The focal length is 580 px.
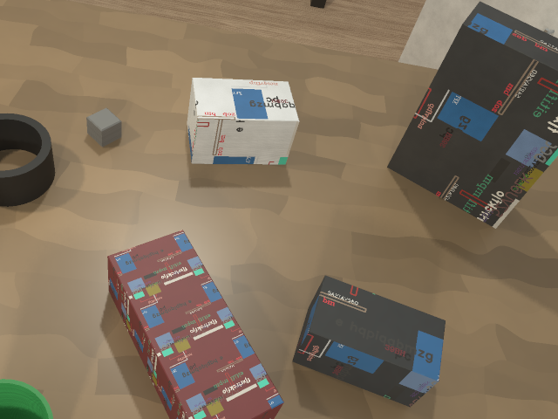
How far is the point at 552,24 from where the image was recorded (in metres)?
1.428

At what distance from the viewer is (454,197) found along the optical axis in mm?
752

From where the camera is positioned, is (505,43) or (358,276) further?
(358,276)

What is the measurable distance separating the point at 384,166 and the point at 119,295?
403mm

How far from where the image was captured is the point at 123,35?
83.6cm

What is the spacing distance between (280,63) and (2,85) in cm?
39.0

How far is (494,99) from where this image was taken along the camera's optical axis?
0.642m

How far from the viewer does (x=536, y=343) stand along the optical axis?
65.3cm

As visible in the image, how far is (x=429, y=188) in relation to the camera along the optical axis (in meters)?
0.764

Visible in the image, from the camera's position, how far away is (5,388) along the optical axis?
41.4 cm

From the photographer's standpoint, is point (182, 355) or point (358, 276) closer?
point (182, 355)

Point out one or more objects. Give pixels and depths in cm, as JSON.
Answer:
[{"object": "box", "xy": [499, 113], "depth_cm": 64.9}, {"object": "cube", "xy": [104, 127], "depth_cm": 67.7}]

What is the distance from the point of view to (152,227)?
2.097 ft

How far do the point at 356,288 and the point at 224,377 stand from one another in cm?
15.9

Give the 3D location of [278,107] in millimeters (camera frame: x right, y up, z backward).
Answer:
(-1, 122, -690)

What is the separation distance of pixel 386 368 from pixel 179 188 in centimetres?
31.3

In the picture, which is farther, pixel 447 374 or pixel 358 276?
pixel 358 276

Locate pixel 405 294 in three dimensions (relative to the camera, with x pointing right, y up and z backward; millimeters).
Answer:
(143, -96, -656)
